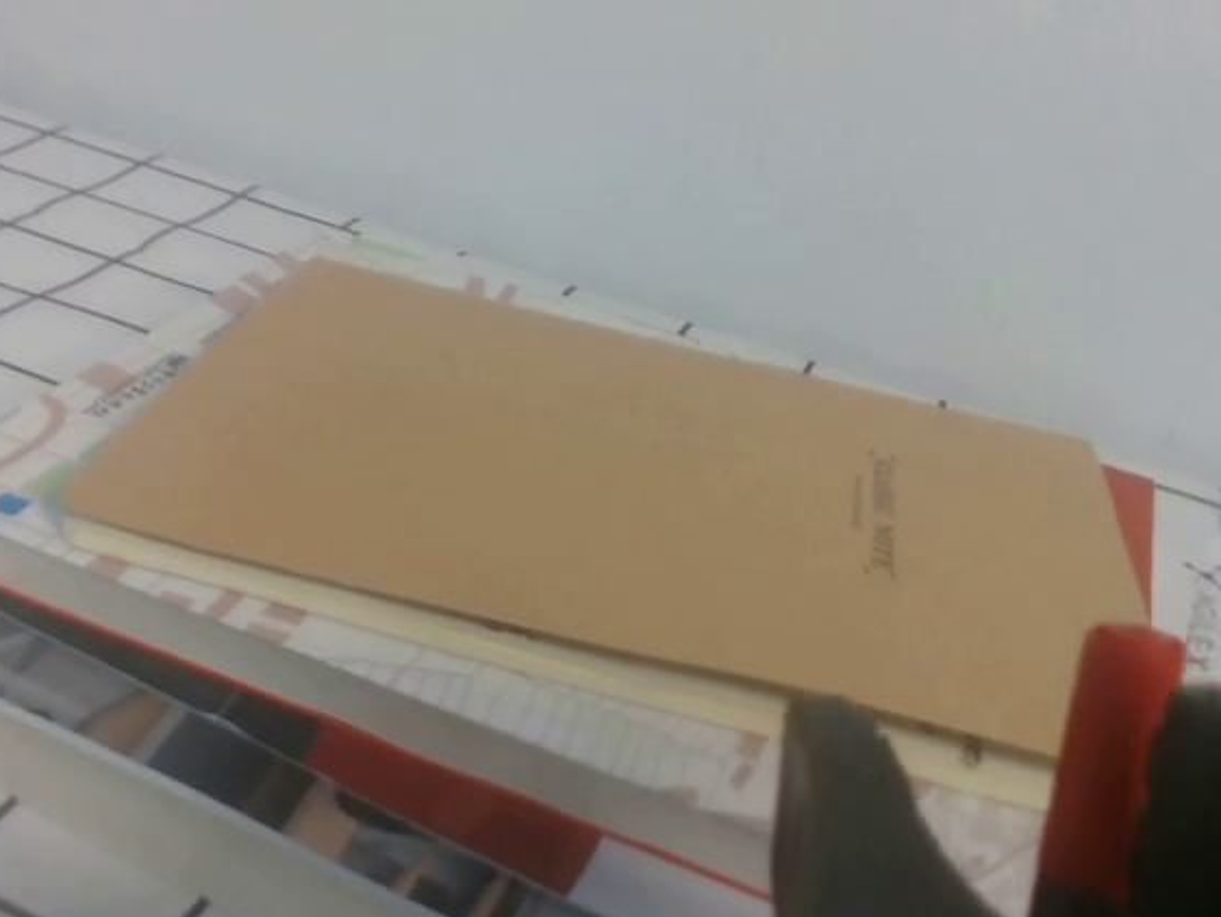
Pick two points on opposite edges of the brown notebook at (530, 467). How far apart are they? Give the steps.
Real size ~ 20.9 cm
Opposite edges: (178, 378), (1136, 622)
Apparent size = sqrt((1136 - 178)**2 + (622 - 378)**2) = 989 px
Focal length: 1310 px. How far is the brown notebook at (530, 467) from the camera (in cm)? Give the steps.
Depth = focal length * real size / apparent size = 1310 * 20.9 / 989 = 27.7 cm
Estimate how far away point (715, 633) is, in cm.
24.5
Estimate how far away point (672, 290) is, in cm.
47.7
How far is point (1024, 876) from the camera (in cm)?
21.7
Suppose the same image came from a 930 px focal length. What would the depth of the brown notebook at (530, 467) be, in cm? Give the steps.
Depth = focal length * real size / apparent size = 930 * 20.9 / 989 = 19.7 cm
